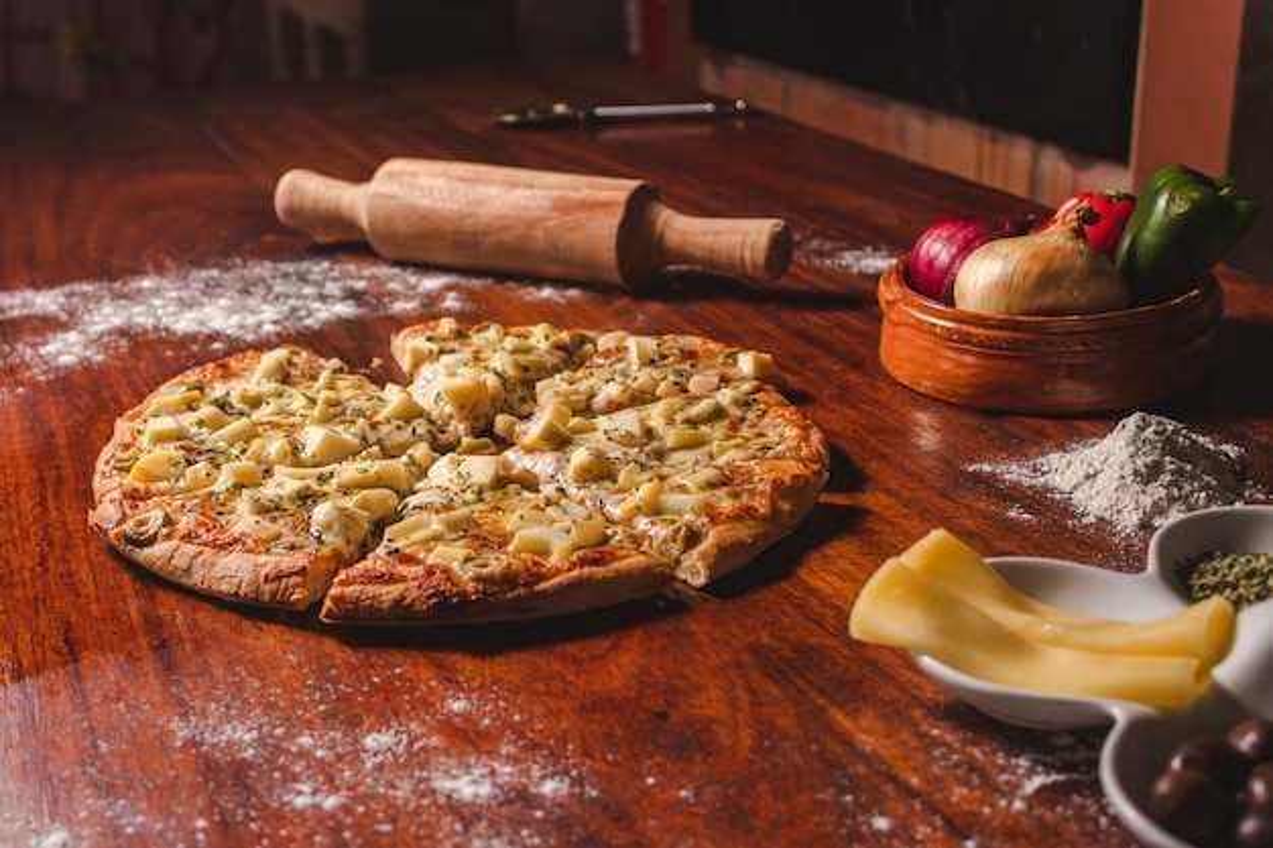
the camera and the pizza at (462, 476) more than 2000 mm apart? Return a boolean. false
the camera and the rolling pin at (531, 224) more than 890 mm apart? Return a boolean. true
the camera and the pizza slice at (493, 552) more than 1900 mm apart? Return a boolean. false
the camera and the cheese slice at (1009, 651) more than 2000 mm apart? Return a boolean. false
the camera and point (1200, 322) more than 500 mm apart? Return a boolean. true
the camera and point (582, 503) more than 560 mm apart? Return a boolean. true
